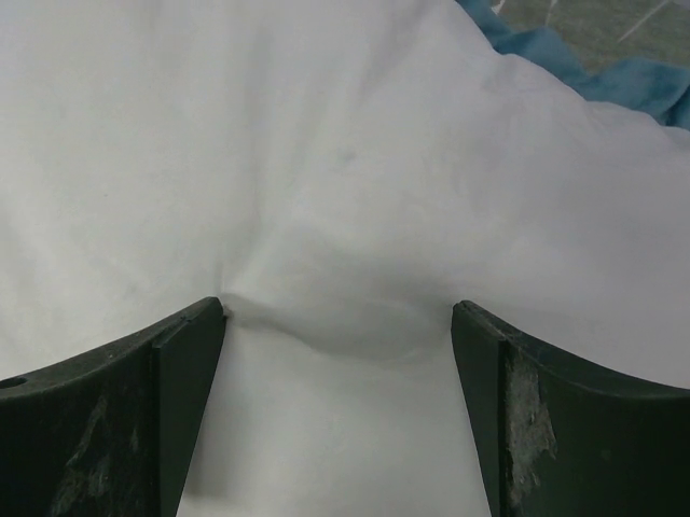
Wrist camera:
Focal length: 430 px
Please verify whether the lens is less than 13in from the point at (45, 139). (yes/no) yes
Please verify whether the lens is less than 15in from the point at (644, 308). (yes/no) yes
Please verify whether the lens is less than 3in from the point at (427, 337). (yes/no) no
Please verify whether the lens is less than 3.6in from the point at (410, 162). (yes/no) no
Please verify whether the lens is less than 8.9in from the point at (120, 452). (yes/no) yes
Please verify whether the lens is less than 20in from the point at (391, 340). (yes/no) yes
